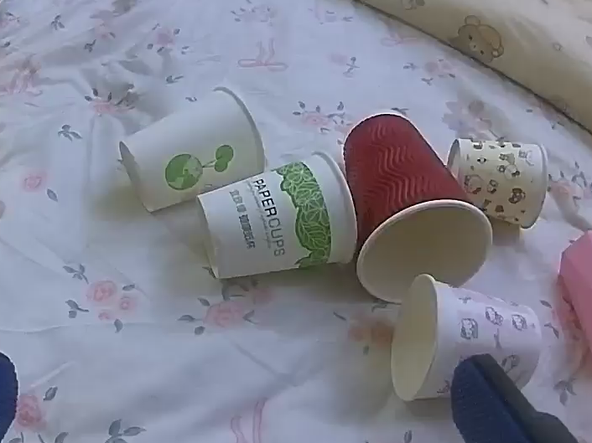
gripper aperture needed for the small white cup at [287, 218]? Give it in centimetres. 6.0 cm
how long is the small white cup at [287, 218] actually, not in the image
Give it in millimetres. 86 mm
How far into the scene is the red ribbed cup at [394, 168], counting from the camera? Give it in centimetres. 31.2 cm
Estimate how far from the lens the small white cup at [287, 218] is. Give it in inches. 11.5 in
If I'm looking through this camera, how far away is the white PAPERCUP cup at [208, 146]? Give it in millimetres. 335 mm
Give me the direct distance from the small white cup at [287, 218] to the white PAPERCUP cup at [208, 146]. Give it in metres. 0.078 m
